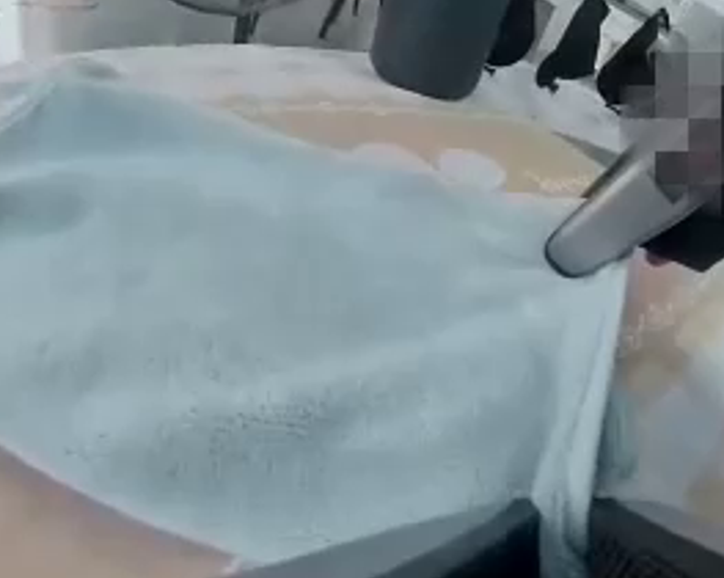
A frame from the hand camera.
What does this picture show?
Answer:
A light blue cloth is stretched out over a pale patterned surface, with dark gripper jaws at the bottom edge, a metallic rounded object at the right and several dark objects in the background.
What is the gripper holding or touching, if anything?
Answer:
The gripper is holding the edge of a light blue cloth.
How do the spot at column 659, row 301 and the spot at column 290, row 350 compare, which is closer to the camera?
Answer:
The spot at column 290, row 350
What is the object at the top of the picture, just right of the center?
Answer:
A dark gray cylindrical object
